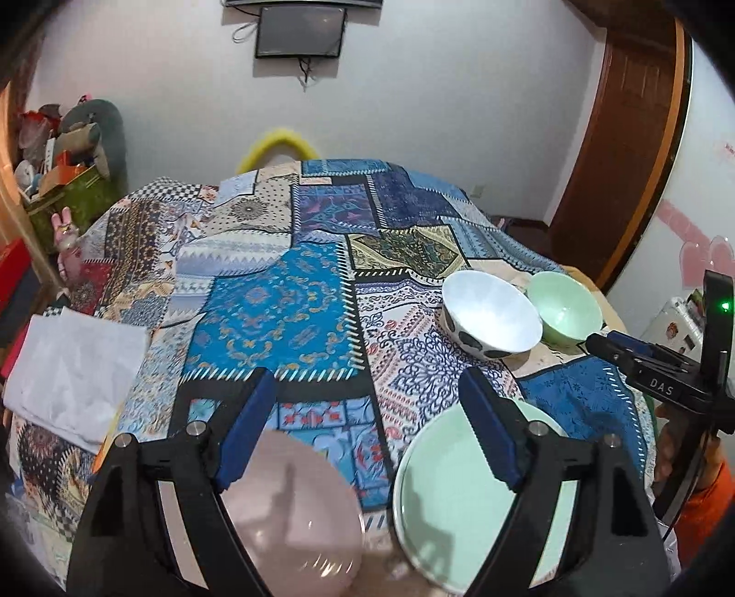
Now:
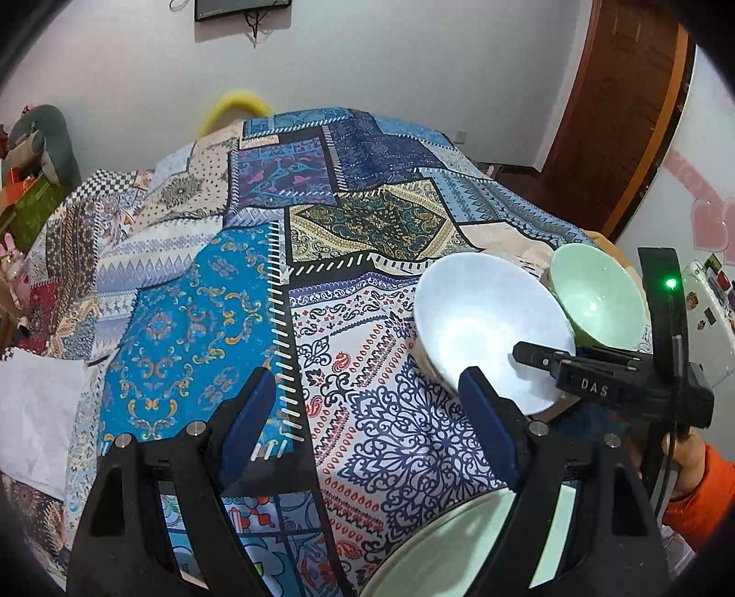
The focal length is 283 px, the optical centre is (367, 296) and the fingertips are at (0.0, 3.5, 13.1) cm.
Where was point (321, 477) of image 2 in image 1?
[377, 387]
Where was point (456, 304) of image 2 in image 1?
[467, 298]
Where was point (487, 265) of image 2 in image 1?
[488, 280]
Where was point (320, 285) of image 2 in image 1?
[375, 283]
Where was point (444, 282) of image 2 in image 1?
[460, 286]
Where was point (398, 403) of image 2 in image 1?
[426, 348]
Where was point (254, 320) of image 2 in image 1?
[331, 299]
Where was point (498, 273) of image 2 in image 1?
[495, 286]
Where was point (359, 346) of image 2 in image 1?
[402, 316]
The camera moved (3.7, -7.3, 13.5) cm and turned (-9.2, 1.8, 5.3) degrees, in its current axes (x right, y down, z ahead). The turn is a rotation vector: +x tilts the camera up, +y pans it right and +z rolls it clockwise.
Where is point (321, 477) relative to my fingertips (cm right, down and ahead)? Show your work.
In image 1: (377, 387)
Lens distortion: too large to triangulate
Estimated depth ≈ 15.7 cm
Right of the camera ≈ -3.1 cm
Down from the camera ≈ 11.9 cm
From the fingertips = (right, down, depth) − fingertips = (-3.1, 11.9, 15.7) − (0.0, 3.5, 13.1) = (-3.1, 8.4, 2.6) cm
Between the fingers? no
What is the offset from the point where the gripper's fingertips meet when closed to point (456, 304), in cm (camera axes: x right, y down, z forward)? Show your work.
In image 1: (467, 298)
Lens distortion: small
Without the rotation = (467, 298) rotated by (9.2, -1.8, -5.3) degrees = (456, 244)
Disparity in y = 244 − 304 = -60 px
Pixels from centre = 244 − 296 = -52 px
Depth = (focal length × move down − pixels from centre × move ahead) ÷ disparity = (283 × (-7.3) − (-52) × 13.5) ÷ (-60) = (-2065.9 − (-702)) ÷ (-60) = -1363.9 ÷ (-60) = 22.7 cm
Right of the camera ≈ 7.4 cm
Down from the camera ≈ 0.6 cm
From the fingertips = (right, down, depth) − fingertips = (7.4, 0.6, 22.7) − (0.0, 3.5, 13.1) = (7.4, -2.9, 9.6) cm
Between the fingers? no
